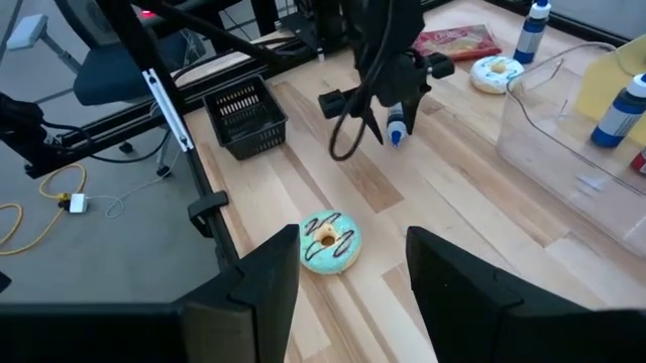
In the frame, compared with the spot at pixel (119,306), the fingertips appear higher.
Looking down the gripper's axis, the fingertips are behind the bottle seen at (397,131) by 39.7 centimetres.
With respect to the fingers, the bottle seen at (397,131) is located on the right.
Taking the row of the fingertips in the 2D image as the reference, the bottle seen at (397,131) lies above it.
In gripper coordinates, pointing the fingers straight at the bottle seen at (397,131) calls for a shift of 9.9 centimetres to the right and 4.5 centimetres down.
